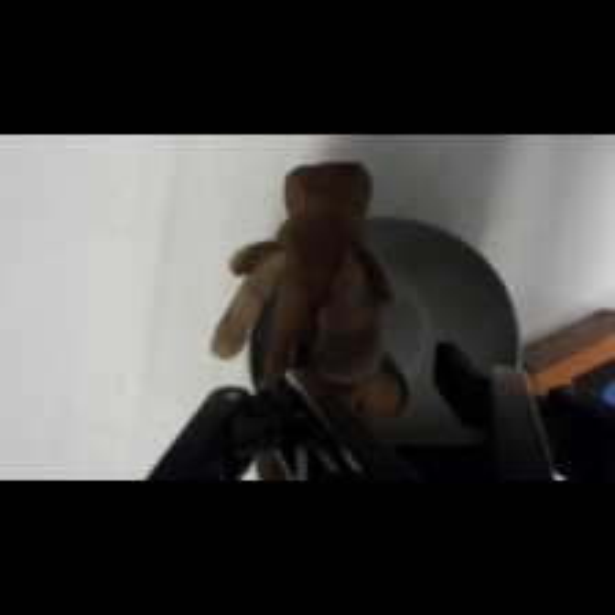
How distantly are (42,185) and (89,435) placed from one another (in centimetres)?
21.4

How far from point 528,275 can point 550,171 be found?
8.2cm

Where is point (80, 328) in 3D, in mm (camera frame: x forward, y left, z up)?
(282, 193, -14)

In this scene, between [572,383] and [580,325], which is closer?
[572,383]

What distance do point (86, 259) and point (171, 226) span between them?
78 millimetres

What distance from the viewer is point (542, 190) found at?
10.26 inches

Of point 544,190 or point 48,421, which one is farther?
point 48,421

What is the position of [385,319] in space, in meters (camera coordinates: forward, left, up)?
(0.270, -0.063, -0.007)

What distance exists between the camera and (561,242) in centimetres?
26.4

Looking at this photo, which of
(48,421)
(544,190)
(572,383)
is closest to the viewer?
(572,383)

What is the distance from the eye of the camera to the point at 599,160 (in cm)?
25.7

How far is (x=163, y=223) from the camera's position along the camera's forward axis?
273mm

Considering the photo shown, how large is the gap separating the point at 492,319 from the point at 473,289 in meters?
0.024

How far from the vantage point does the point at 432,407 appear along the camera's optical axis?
0.250 meters

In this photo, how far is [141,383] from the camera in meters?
0.284

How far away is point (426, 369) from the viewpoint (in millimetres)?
265

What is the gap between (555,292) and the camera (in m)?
0.267

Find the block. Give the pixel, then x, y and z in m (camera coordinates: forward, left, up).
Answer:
(580,352), at (0.233, -0.191, -0.029)

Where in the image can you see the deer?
(325,275)

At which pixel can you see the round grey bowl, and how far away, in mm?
[459, 303], 244 mm
